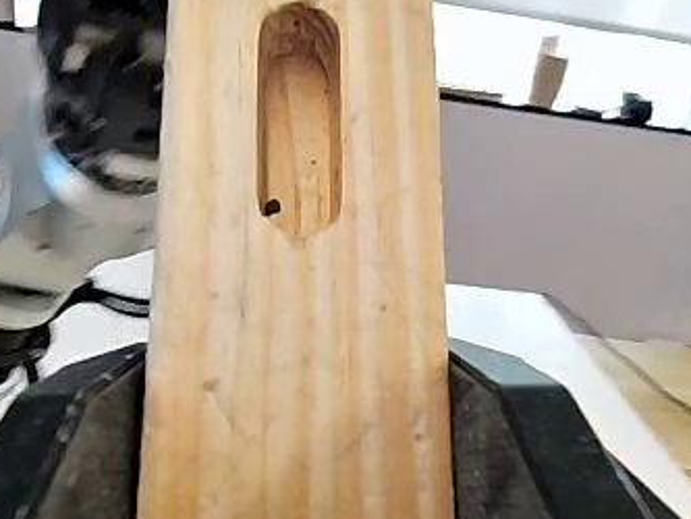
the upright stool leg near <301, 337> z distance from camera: 8.3 cm
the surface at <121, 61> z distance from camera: 18.3 cm
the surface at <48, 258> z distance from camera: 23.7 cm
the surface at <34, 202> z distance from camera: 21.8 cm
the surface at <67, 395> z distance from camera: 6.9 cm
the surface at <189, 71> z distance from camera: 9.6 cm
